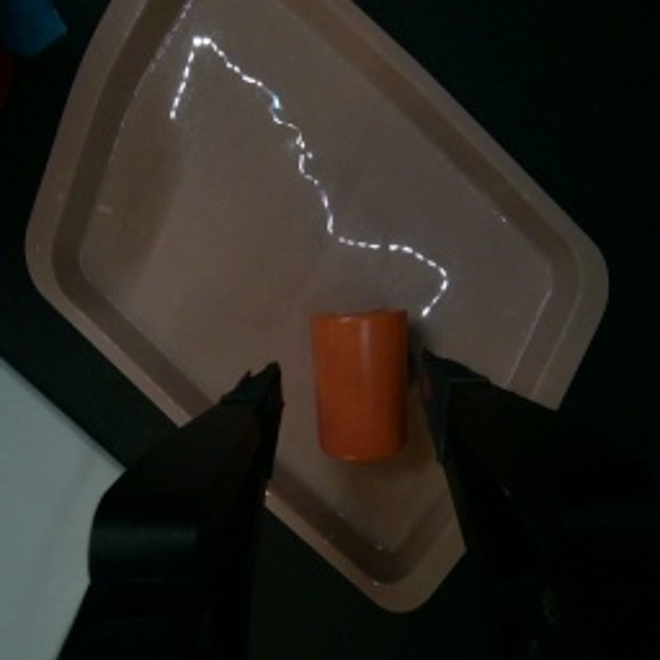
distance from the pinkish plate at (181, 233) to the spot at (194, 462) is roughly 115 millimeters
The spot at (78, 565) appears at a camera distance of 190 millimeters.
Ranking the spot at (336, 88) and the spot at (194, 462) by depth, the farther comes out as the spot at (336, 88).
The camera is separated from the pinkish plate at (181, 233) by 179 millimeters.
Measured from the camera, the farther of the spot at (99, 632) and the spot at (50, 94) is the spot at (50, 94).
